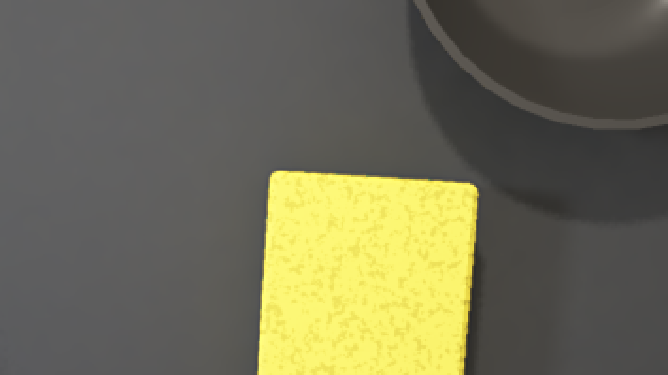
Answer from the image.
Estimate the distance between the camera and the spot at pixel (82,336).
Options: 0.176 meters | 0.277 meters
0.277 meters
Does the gap between the lens and the sponge at (361,328) exceed 0.4 meters?
Options: Yes | No
No
Would you say the spot at pixel (489,366) sits under 0.12 meters away from the camera?
Options: Yes | No
No
Estimate depth: the spot at pixel (344,157).
Options: 0.284 meters | 0.135 meters
0.284 meters
If I'm looking through this camera, how far away is the spot at pixel (248,40)?
Options: 0.279 meters | 0.066 meters | 0.173 meters | 0.107 meters
0.279 meters
From the camera, how far is the spot at pixel (617,228)?
Options: 0.079 meters | 0.041 meters | 0.152 meters | 0.293 meters
0.293 meters
What's the range from the camera to the spot at pixel (657,357)?
Options: 0.176 meters | 0.105 meters | 0.296 meters
0.296 meters
Report the depth value at the spot at pixel (134,136).
Options: 0.195 meters | 0.393 meters | 0.277 meters
0.277 meters
